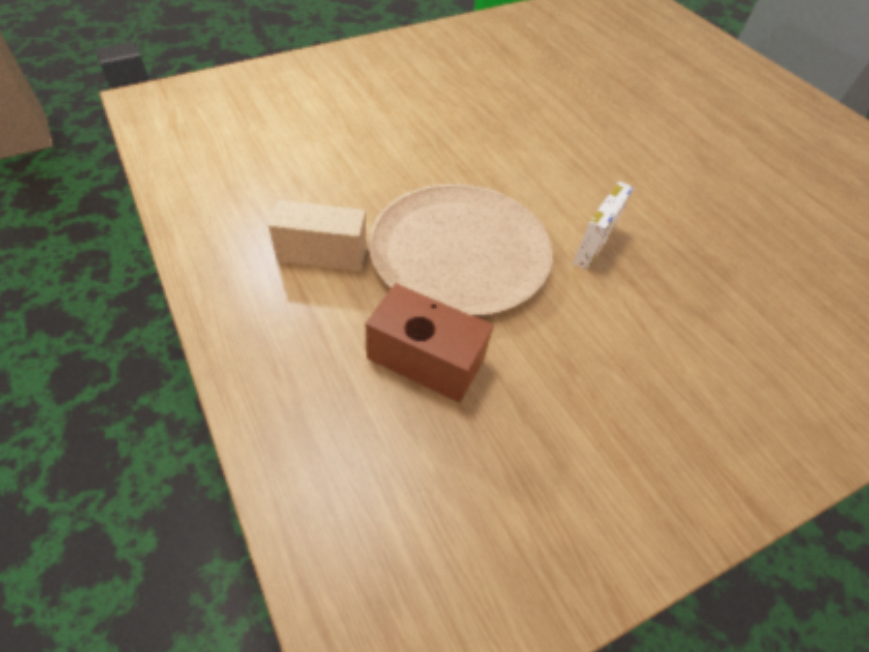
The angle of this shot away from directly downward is 38 degrees.
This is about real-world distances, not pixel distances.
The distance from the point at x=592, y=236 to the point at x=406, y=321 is 28.1 centimeters.
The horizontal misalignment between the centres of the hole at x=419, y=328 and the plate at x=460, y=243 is 19.1 centimeters.
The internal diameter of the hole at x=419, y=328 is 3.4 centimeters.
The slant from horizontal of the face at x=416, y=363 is 90 degrees.
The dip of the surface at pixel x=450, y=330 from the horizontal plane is 0 degrees.
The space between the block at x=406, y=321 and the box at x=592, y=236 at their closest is 20.7 centimeters.
